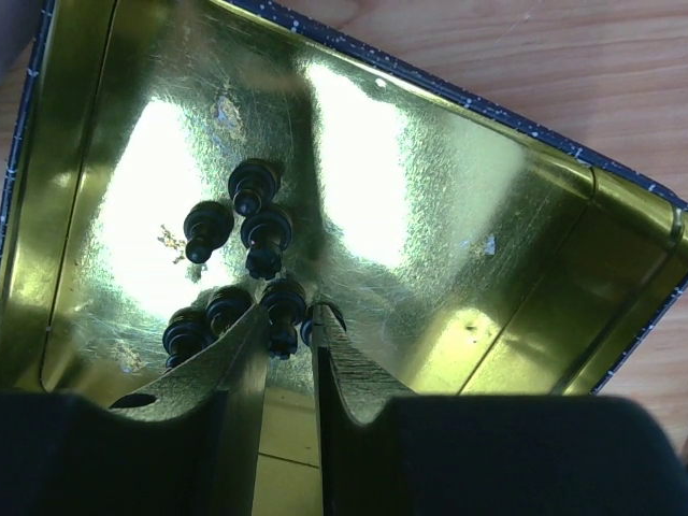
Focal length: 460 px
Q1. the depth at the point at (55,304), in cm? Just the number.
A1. 16.5

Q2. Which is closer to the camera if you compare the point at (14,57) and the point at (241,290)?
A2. point at (14,57)

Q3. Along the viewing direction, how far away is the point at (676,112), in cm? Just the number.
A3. 16.6

